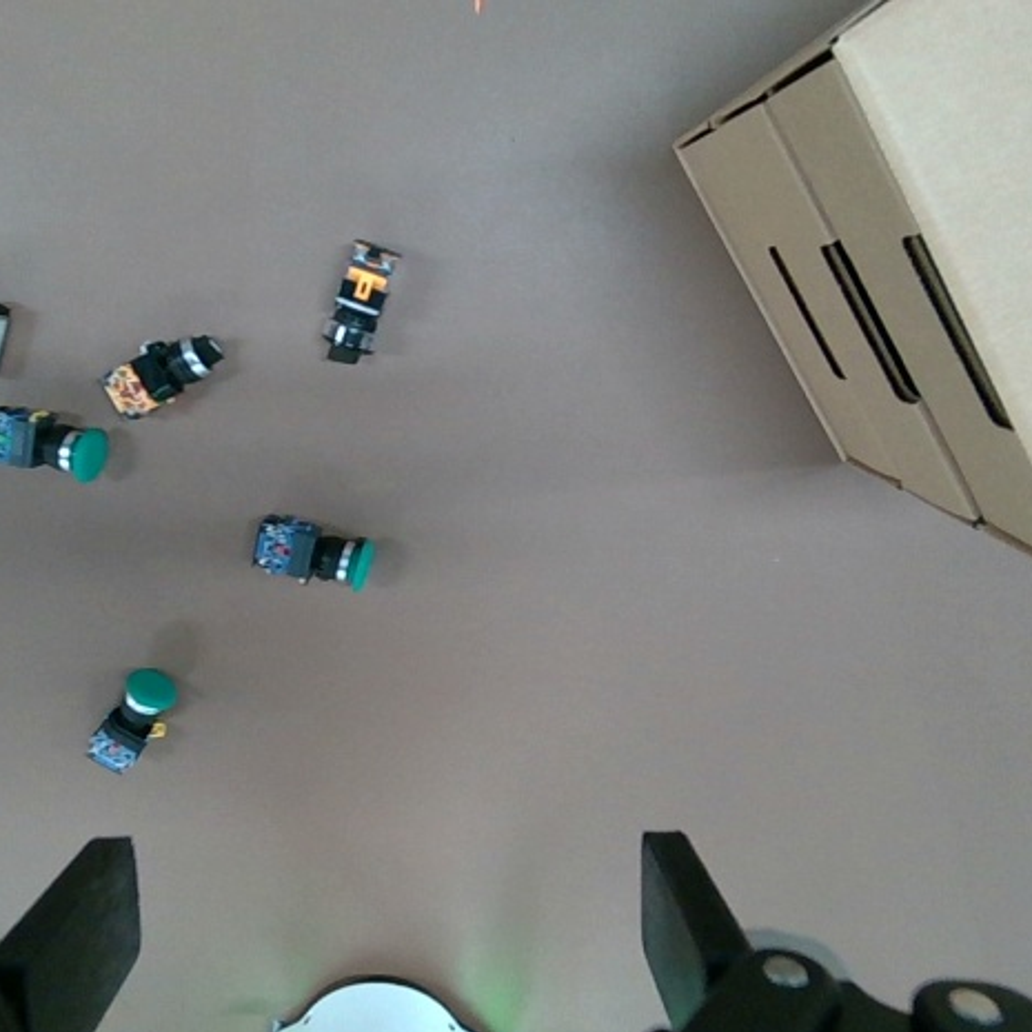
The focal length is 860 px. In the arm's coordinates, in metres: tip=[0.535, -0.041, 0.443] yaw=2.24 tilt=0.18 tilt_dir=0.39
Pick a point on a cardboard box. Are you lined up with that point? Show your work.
Cardboard box: at (953, 267)
Where the gripper would land: (455, 440)
Offset right in the picture: about 0.192 m
Offset up in the picture: about 0.109 m
Picture right, in the arm's axes = (cos(yaw), sin(yaw)) = (cos(2.24), sin(2.24)) = (-0.620, 0.784)
Picture up, in the arm's axes = (-sin(yaw), cos(yaw)) = (-0.784, -0.620)
Move = offset right * picture right + offset up * picture up = 0.192 * (-0.620, 0.784) + 0.109 * (-0.784, -0.620) = (-0.204, 0.083) m
New position = tip + move = (0.535, -0.041) + (-0.204, 0.083) = (0.331, 0.042) m
Distance to move = sqrt((-0.204)^2 + 0.083^2) = 0.220 m
Lined up (within 0.02 m)? 0.220 >= 0.02, so no
